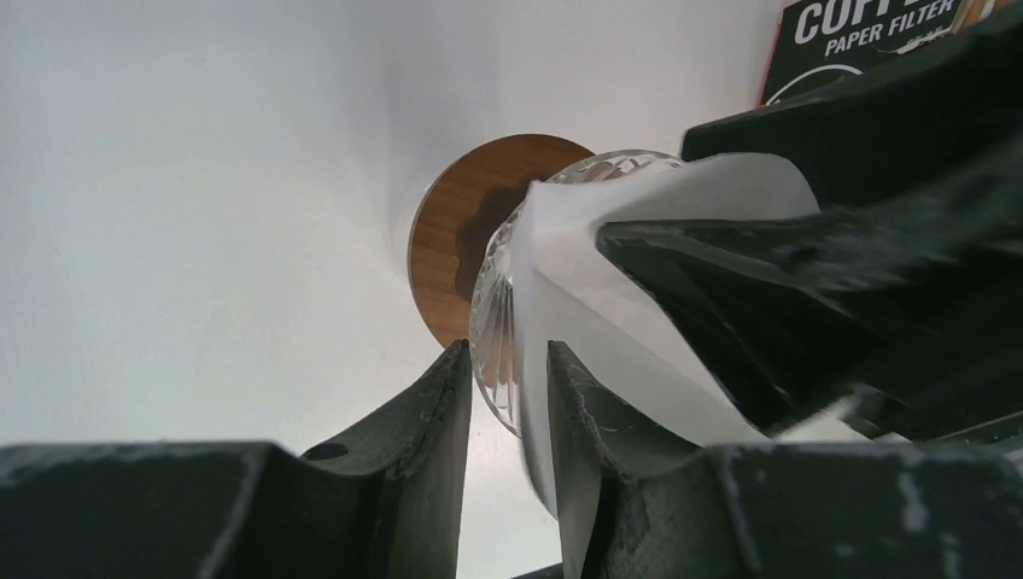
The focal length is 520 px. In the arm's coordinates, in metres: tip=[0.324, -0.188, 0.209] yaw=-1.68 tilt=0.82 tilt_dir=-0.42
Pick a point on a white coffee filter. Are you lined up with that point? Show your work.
White coffee filter: pixel (567, 278)
Spot straight below the gripper: (464, 321)
Offset right in the picture ≈ 0.018 m
Offset up in the picture ≈ 0.021 m
Picture right, in the arm's axes = (cos(yaw), sin(yaw)) = (cos(-1.68), sin(-1.68)) = (-0.109, -0.994)
Picture up, in the arm's axes = (-sin(yaw), cos(yaw)) = (0.994, -0.109)
Move = offset right × picture right + offset up × picture up = 0.018 × (-0.109, -0.994) + 0.021 × (0.994, -0.109) = (0.019, -0.020) m
New position = tip + move = (0.324, -0.188) + (0.019, -0.020) = (0.343, -0.208) m
Length of the move = √(0.019² + (-0.020)²) = 0.028 m
Lined up (within 0.02 m)? 0.028 ≥ 0.02, so no
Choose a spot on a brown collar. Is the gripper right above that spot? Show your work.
Brown collar: pixel (459, 230)
Spot straight below the gripper: (464, 321)
Offset right in the picture ≈ -0.002 m
Offset up in the picture ≈ 0.035 m
Picture right, in the arm's axes = (cos(yaw), sin(yaw)) = (cos(-1.68), sin(-1.68)) = (-0.109, -0.994)
Picture up, in the arm's axes = (-sin(yaw), cos(yaw)) = (0.994, -0.109)
Move = offset right × picture right + offset up × picture up = -0.002 × (-0.109, -0.994) + 0.035 × (0.994, -0.109) = (0.035, -0.002) m
New position = tip + move = (0.324, -0.188) + (0.035, -0.002) = (0.359, -0.190) m
Length of the move = √(0.035² + (-0.002)²) = 0.035 m
Lined up (within 0.02 m)? 0.035 ≥ 0.02, so no
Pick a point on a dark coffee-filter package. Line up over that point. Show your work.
Dark coffee-filter package: pixel (869, 29)
Spot straight below the gripper: (464, 321)
Offset right in the picture ≈ 0.277 m
Offset up in the picture ≈ 0.162 m
Picture right, in the arm's axes = (cos(yaw), sin(yaw)) = (cos(-1.68), sin(-1.68)) = (-0.109, -0.994)
Picture up, in the arm's axes = (-sin(yaw), cos(yaw)) = (0.994, -0.109)
Move = offset right × picture right + offset up × picture up = 0.277 × (-0.109, -0.994) + 0.162 × (0.994, -0.109) = (0.131, -0.293) m
New position = tip + move = (0.324, -0.188) + (0.131, -0.293) = (0.455, -0.481) m
Length of the move = √(0.131² + (-0.293)²) = 0.321 m
Lined up before moving (within 0.02 m)? 0.321 ≥ 0.02, so no
